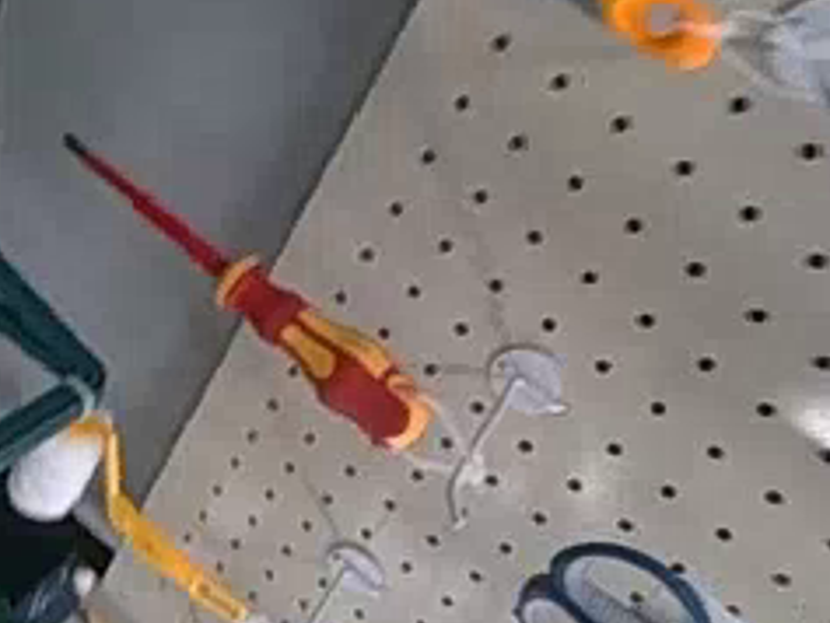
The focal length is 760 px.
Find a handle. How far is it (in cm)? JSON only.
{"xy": [362, 390], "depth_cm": 29.0}
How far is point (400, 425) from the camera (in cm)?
28.8
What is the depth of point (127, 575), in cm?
56.8
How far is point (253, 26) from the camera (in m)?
0.395
